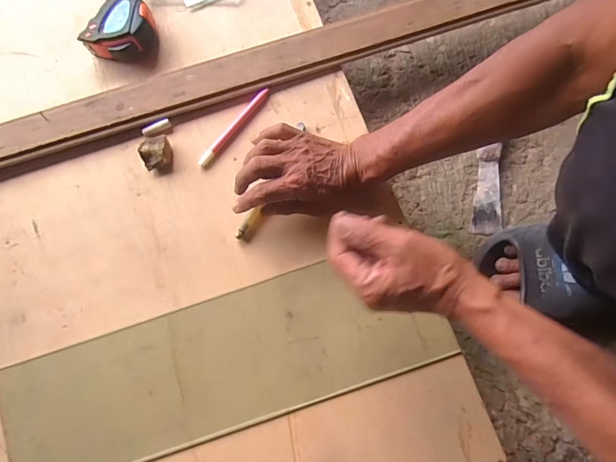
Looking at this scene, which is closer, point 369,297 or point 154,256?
point 369,297

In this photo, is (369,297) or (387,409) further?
(387,409)

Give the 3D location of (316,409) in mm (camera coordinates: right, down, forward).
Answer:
(10, 199, 452)

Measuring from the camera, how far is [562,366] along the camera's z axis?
277mm

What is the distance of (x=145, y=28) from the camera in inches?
20.32

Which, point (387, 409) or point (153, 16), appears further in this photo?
point (153, 16)

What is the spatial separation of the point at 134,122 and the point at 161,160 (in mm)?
64

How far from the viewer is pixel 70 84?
1.760ft

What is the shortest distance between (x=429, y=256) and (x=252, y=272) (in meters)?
0.229

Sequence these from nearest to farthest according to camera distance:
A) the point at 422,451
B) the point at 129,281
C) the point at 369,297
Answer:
1. the point at 369,297
2. the point at 422,451
3. the point at 129,281

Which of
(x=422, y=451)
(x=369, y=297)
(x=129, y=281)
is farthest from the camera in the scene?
(x=129, y=281)

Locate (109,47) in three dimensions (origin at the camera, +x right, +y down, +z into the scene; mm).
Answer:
(-250, -231, 509)

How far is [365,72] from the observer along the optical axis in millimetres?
567

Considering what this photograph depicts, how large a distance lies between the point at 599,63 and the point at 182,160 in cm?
43.2

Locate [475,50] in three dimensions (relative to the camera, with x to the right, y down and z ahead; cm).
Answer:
(23.8, -25.6, 57.3)

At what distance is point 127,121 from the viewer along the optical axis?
506 mm

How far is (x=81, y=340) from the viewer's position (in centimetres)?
47.2

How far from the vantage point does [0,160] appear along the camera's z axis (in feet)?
1.643

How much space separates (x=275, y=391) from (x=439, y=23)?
49.5 cm

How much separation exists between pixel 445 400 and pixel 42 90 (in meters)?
0.633

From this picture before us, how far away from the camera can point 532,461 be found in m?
0.475

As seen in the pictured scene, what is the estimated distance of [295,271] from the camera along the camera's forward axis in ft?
1.564

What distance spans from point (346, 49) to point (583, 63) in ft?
0.914
